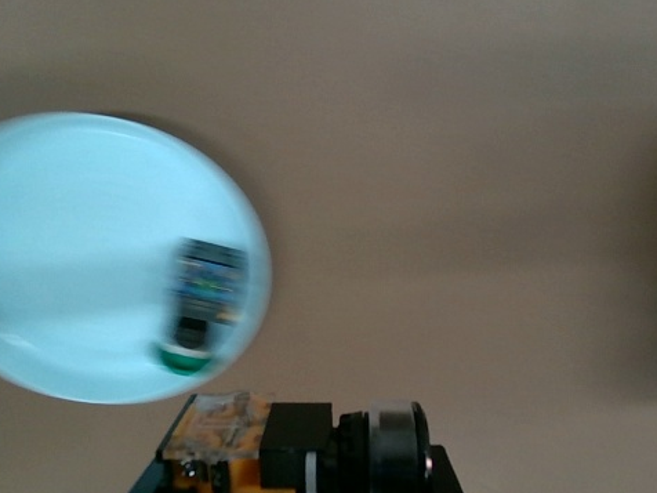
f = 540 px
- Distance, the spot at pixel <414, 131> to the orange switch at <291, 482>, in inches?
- I'd say 9.7 in.
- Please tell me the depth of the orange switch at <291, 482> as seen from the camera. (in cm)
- It's 12.7 cm away.
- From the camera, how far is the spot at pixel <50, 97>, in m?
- Roughly 0.291 m.
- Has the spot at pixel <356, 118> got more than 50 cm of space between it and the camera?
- no
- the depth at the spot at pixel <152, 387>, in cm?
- Depth: 35.1 cm.
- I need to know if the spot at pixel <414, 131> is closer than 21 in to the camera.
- yes
